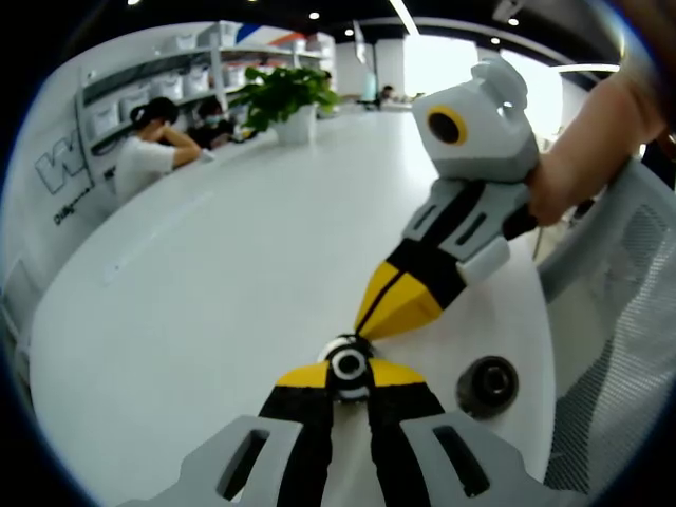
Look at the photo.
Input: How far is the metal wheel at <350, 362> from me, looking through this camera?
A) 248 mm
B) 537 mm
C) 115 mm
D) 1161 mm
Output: C)
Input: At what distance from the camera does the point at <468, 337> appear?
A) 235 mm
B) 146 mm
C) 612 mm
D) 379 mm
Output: B)
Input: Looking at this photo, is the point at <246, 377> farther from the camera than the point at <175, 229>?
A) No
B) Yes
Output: A)
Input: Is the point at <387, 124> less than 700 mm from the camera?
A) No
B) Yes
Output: A)
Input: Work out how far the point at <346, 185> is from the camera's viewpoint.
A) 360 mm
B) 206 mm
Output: A)
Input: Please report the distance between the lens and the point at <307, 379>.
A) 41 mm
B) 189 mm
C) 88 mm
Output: C)
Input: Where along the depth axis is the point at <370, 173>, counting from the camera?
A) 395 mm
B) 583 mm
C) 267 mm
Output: A)
